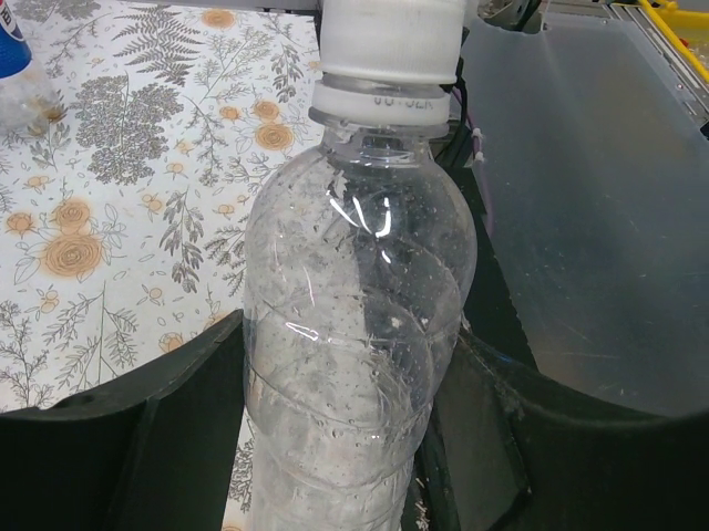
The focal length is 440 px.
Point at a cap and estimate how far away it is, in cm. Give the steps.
Location: (394, 41)
Edge pixels: (321, 42), (460, 42)
Span in the image = 460 - 321 = 139 px
Physical span: about 2.8 cm
Depth = focal length * physical span / span in the image = 440 * 2.8 / 139 = 8.9 cm
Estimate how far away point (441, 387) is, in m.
0.128
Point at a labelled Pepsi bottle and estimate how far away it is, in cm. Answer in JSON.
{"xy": [30, 105], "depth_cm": 38.5}
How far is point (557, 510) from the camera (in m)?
0.064
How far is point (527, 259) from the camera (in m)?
0.429
